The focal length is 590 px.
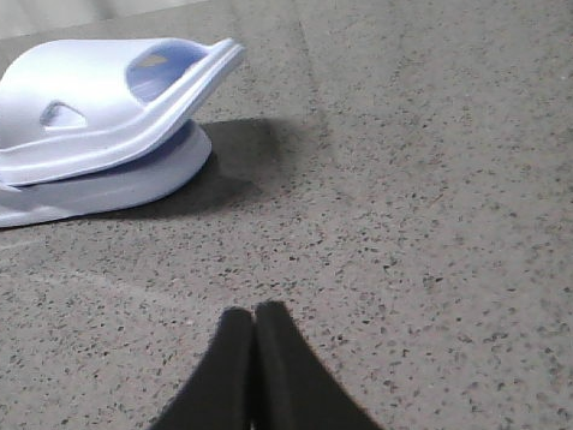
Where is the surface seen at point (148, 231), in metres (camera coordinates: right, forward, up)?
(-0.078, 0.328, -0.009)

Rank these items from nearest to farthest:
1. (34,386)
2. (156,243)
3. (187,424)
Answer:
1. (187,424)
2. (34,386)
3. (156,243)

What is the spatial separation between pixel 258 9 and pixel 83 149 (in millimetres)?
328

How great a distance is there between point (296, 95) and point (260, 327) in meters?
0.322

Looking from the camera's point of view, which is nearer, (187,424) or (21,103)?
(187,424)

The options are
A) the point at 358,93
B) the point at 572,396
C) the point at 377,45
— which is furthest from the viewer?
the point at 377,45

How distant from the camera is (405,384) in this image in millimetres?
211

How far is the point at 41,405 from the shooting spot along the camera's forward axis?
250 millimetres

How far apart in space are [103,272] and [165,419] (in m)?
0.248

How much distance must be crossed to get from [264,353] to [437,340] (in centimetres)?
14.3

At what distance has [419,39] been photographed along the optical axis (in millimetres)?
421

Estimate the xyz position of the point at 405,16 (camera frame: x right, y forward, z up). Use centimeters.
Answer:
(9.3, 46.0, 15.5)

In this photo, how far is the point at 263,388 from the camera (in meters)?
0.090

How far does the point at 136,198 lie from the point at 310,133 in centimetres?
11.2

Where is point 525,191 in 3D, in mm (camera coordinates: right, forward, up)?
(106, 270, 11)

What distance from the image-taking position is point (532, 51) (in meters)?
0.364

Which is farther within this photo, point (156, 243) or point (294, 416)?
point (156, 243)

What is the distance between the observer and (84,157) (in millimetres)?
306

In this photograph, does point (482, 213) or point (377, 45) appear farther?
point (377, 45)

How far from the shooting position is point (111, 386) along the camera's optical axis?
0.248 metres

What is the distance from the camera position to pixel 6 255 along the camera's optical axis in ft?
1.151

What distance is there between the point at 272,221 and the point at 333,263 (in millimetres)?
50

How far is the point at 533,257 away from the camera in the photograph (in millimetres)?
239
